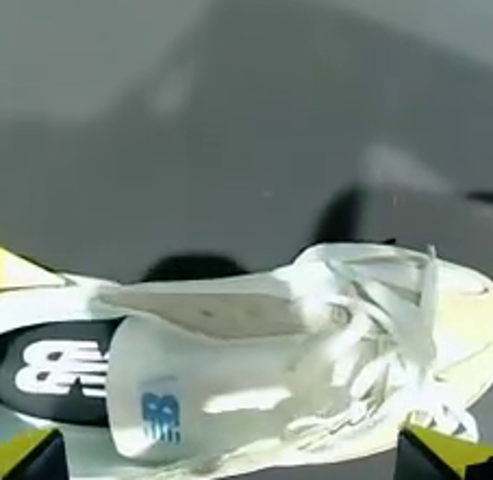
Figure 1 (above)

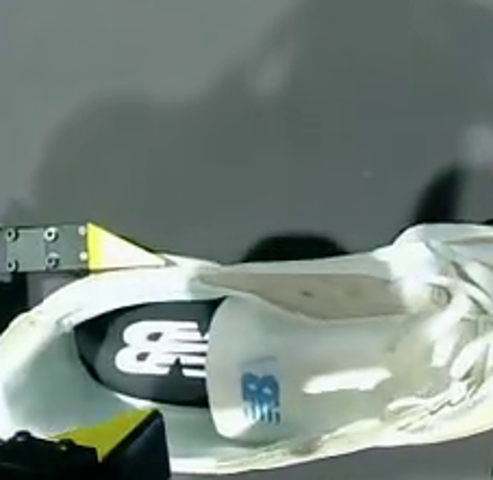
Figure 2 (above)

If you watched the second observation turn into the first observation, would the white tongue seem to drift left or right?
Left.
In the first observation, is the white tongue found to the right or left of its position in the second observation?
Left.
